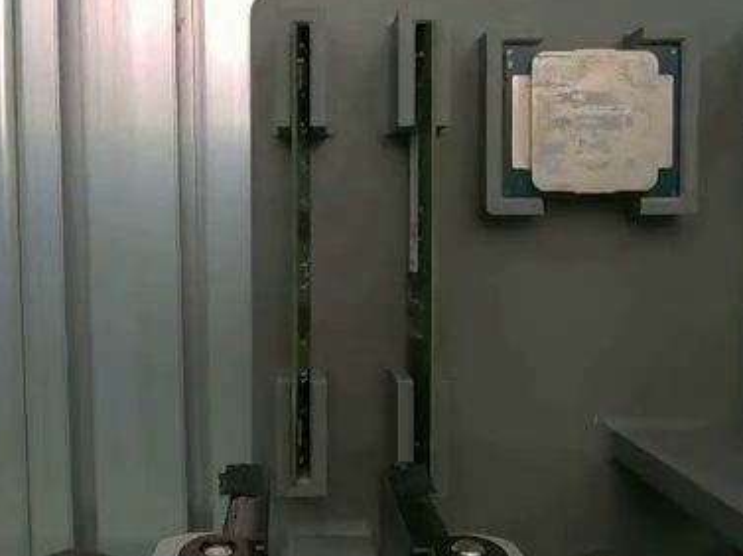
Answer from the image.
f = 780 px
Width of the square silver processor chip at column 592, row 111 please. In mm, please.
The square silver processor chip at column 592, row 111 is roughly 48 millimetres across.
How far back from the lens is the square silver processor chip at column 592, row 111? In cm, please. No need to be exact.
Looking through the camera, the square silver processor chip at column 592, row 111 is about 23 centimetres away.
